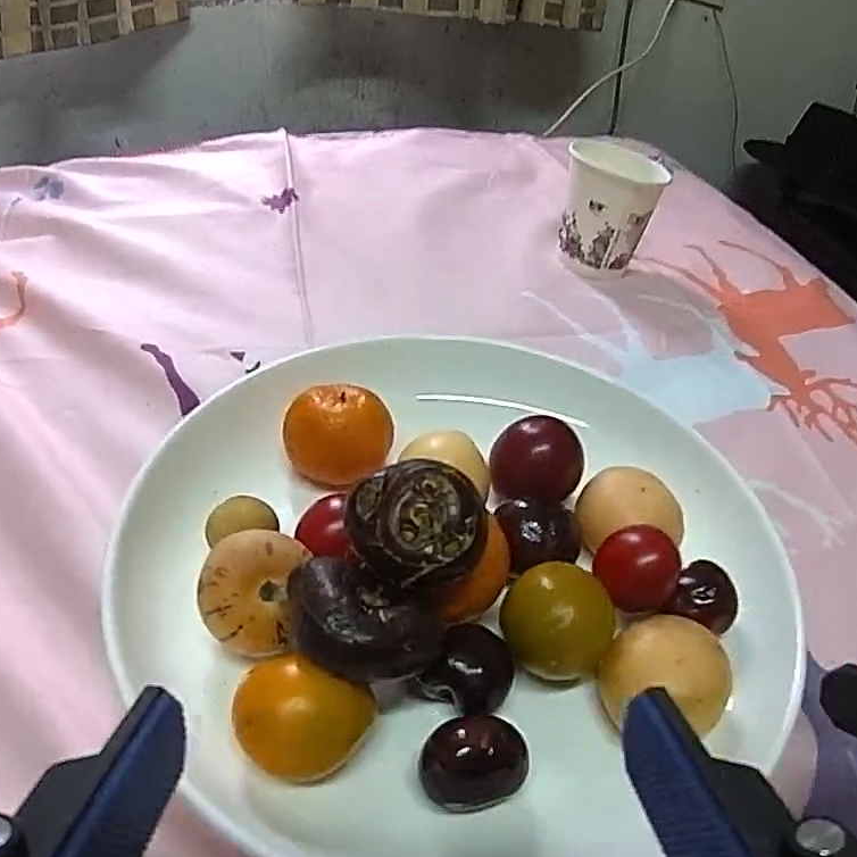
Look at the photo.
Question: I need the width of the dark plum. [centimetres]
Answer: 3.3 cm

Question: Give me the range from the camera to the white plate. [centimetres]
Answer: 26.0 cm

Question: How far away does the dark plum sit from the point where this was shot (centimetres)?
Answer: 19.2 cm

